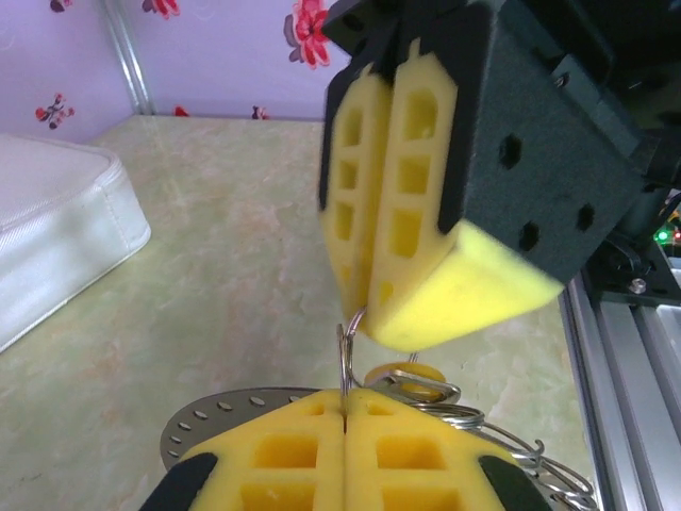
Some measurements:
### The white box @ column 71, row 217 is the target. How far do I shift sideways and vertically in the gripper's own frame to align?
Left 243 mm and down 77 mm

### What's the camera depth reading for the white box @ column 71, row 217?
366 mm

